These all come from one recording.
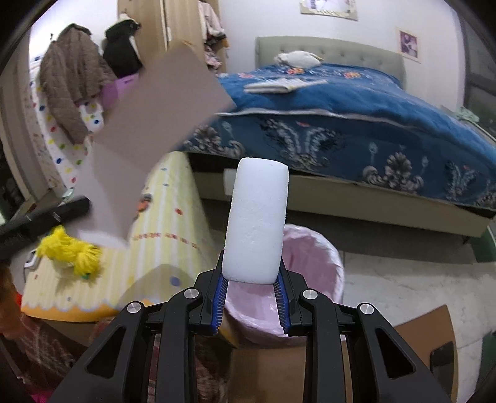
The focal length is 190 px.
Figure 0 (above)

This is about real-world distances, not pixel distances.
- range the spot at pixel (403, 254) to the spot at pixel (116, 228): 960 millimeters
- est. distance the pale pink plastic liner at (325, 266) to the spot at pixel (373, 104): 426 millimeters
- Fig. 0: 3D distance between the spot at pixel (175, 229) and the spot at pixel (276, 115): 373 millimeters
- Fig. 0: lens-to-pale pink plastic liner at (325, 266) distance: 412 millimeters
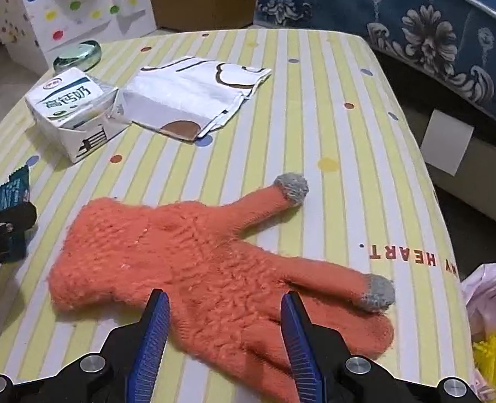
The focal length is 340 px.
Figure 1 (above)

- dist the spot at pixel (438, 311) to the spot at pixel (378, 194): 88 millimeters
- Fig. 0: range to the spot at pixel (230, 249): 92 millimeters
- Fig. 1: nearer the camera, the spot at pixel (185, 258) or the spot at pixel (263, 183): the spot at pixel (185, 258)
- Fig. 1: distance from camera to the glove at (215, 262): 177 millimeters
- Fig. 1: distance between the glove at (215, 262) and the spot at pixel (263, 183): 73 millimeters
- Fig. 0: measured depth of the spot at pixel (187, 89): 137 millimeters
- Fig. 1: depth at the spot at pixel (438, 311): 164 millimeters
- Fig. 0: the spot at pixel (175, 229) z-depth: 307 millimeters
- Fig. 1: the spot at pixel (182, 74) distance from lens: 309 millimeters
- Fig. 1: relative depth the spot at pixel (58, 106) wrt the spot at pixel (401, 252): 70 millimeters
